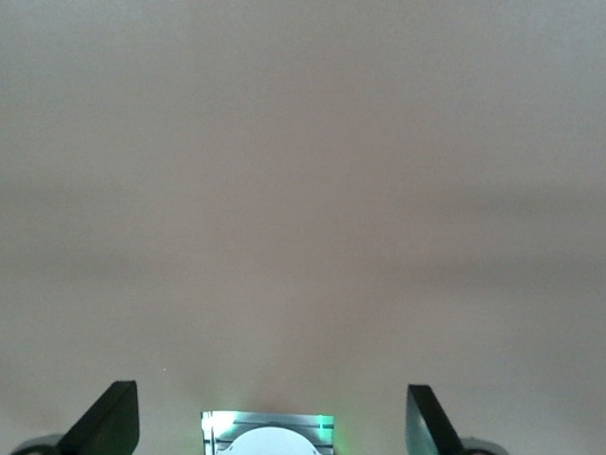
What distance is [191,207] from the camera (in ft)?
1.881

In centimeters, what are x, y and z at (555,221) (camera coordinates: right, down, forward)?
(31.5, -0.7, 56.4)

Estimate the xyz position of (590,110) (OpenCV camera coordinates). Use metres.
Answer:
(0.330, -0.134, 0.518)

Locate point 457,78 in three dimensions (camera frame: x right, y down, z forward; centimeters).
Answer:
(17.4, -16.8, 51.1)

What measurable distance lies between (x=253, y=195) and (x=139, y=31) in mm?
222

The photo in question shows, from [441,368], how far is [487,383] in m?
0.074

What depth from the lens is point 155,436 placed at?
2.303ft

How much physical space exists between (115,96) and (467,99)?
40.5 cm

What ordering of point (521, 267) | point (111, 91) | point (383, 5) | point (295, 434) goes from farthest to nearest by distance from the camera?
point (295, 434) > point (521, 267) > point (111, 91) > point (383, 5)

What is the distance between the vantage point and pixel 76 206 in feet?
1.896

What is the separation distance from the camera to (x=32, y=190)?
573 mm

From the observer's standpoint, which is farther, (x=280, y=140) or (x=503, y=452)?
(x=503, y=452)

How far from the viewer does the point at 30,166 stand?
562mm

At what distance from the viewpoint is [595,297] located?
59.7 centimetres

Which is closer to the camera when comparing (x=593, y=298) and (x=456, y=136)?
(x=456, y=136)

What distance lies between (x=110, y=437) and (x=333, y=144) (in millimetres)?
450

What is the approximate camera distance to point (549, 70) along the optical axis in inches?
19.86

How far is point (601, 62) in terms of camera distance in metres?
0.500

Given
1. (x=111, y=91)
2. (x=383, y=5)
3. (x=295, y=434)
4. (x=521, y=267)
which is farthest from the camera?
(x=295, y=434)

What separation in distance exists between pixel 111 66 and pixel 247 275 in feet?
0.977

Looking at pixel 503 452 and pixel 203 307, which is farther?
pixel 503 452

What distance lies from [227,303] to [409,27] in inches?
15.98

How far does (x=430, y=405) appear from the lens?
5.10 inches
